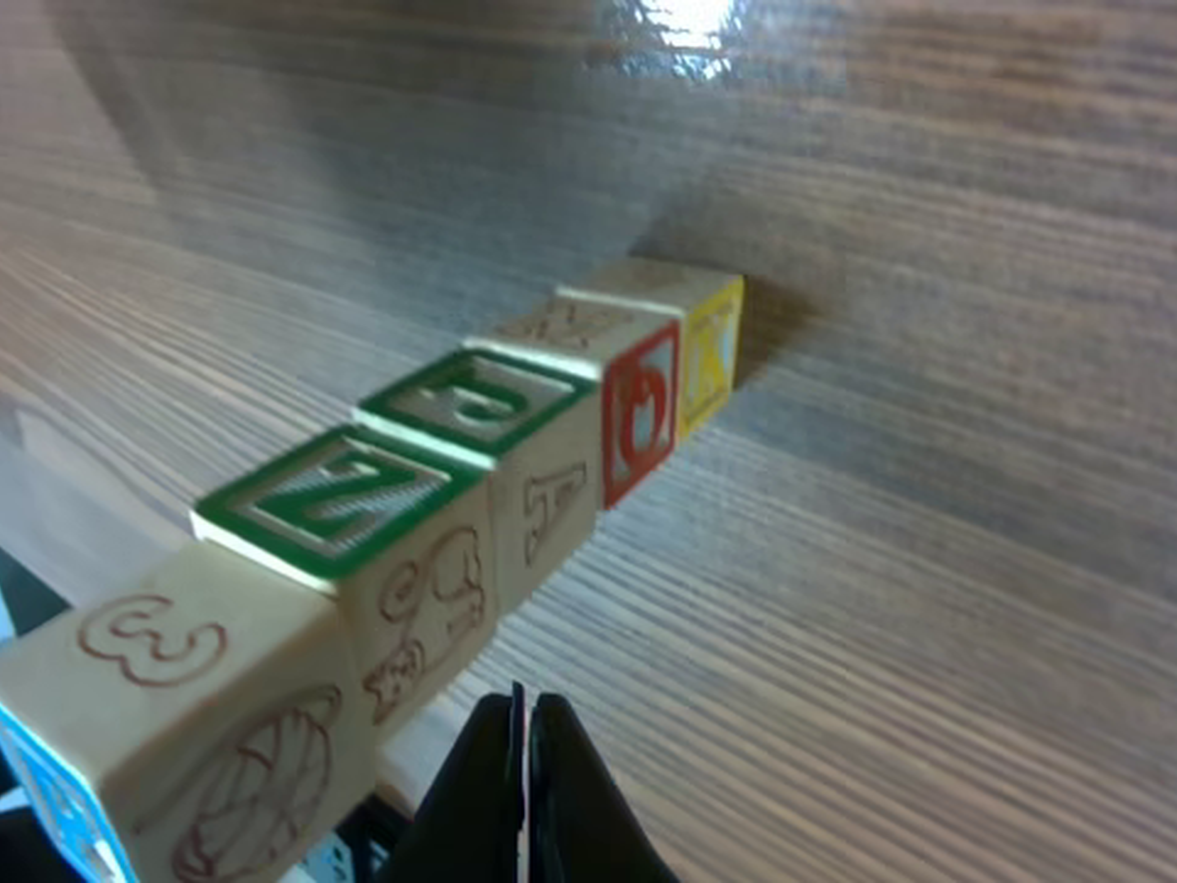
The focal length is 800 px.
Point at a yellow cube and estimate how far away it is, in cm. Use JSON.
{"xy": [692, 293], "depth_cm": 16.1}
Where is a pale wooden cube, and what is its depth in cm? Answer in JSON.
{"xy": [175, 712], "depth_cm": 7.8}
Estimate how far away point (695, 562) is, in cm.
21.4
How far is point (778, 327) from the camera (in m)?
0.173
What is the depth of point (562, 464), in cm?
12.7
